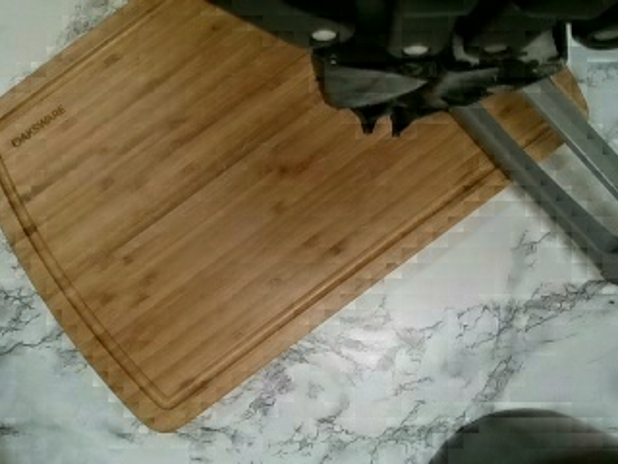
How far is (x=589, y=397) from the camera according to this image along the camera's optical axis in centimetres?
43.7

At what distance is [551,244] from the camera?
1.480ft

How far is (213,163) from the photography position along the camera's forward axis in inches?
17.75

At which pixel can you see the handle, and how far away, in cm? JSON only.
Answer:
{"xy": [570, 190], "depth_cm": 45.5}

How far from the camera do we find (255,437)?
442 mm

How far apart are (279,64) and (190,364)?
236 mm

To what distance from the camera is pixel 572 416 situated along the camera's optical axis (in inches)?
17.13

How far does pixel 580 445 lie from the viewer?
357 millimetres

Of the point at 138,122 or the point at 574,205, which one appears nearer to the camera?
the point at 574,205

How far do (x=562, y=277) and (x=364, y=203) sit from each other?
15.5 centimetres

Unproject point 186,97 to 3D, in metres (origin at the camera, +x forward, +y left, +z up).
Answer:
(0.459, 0.095, 0.105)

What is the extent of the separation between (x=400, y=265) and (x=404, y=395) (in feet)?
0.31

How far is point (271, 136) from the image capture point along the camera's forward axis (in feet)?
1.48

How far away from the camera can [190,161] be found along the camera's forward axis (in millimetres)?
452

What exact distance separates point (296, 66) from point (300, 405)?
256mm

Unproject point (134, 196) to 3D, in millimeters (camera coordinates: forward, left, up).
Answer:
(450, 134, 27)
